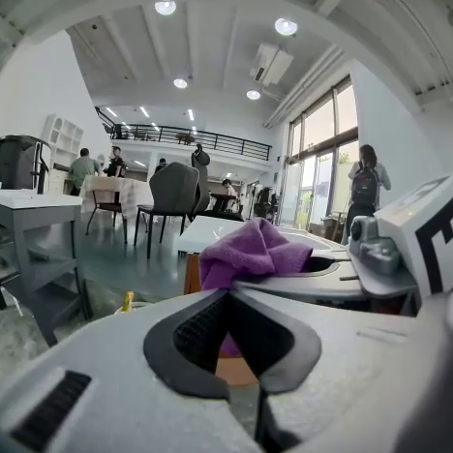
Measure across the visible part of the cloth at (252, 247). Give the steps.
Actual size ≈ 4.6 cm
Edge pixels: (247, 222), (258, 274)
Size in the image = √((258 - 247)² + (274 - 222)²) = 53 px
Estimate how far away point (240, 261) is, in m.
0.11
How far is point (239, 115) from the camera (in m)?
5.50
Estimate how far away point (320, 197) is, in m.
3.65
